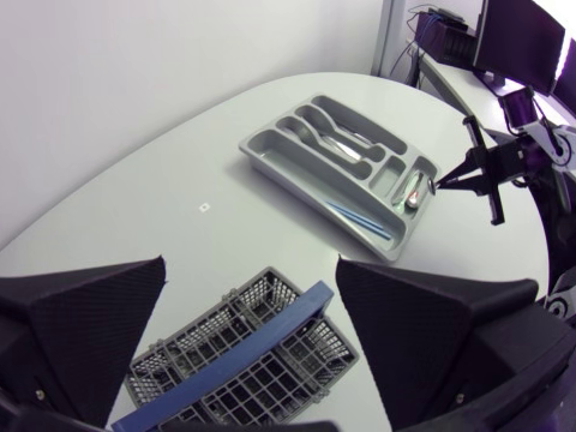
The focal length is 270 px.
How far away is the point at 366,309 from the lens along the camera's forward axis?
88 millimetres

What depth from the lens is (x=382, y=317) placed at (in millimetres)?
78

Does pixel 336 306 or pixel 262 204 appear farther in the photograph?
pixel 262 204

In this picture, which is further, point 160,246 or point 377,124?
point 377,124

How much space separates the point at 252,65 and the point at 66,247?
2.231 ft

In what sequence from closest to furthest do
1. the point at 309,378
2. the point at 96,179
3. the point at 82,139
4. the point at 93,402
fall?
1. the point at 93,402
2. the point at 309,378
3. the point at 82,139
4. the point at 96,179

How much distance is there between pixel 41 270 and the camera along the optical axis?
1.227 feet

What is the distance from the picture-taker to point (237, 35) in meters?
0.585

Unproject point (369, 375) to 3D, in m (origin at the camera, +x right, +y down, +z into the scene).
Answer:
(0.126, 0.235, 0.342)

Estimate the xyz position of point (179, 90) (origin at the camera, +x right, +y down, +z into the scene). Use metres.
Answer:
(-0.260, -0.306, 0.575)

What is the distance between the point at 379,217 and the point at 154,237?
1.356ft

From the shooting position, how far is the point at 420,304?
0.061 m

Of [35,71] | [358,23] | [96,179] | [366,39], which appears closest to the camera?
[35,71]

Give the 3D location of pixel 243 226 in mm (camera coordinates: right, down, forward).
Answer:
(-79, 18, 474)

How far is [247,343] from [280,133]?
441 mm

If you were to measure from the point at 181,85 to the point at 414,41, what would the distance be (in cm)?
120.6

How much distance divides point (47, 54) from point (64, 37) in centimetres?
4.5

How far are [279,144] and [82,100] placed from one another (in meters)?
0.432

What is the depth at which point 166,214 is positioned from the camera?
1.566 ft

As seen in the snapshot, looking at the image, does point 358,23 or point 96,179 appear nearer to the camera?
point 96,179

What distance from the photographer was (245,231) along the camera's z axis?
0.469m

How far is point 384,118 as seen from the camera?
0.683 m

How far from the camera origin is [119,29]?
14.17 inches
